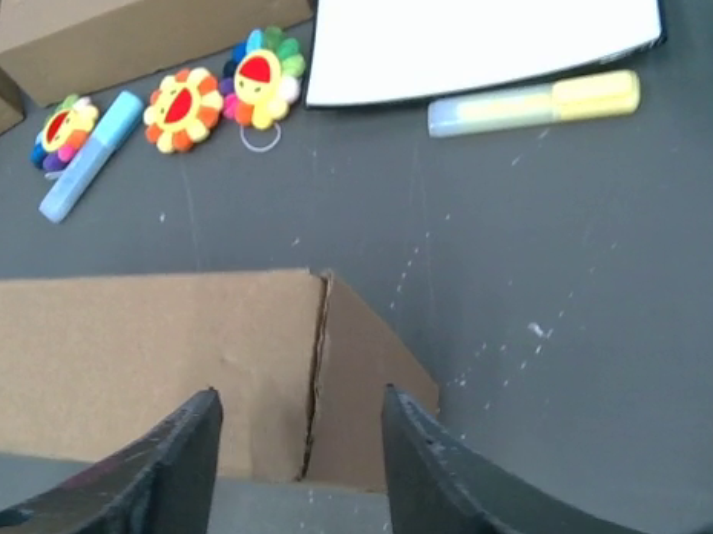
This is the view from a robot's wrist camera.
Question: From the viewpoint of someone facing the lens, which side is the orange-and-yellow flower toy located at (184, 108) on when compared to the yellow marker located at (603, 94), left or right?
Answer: right

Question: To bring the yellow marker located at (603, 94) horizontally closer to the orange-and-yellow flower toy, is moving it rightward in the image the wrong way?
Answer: yes

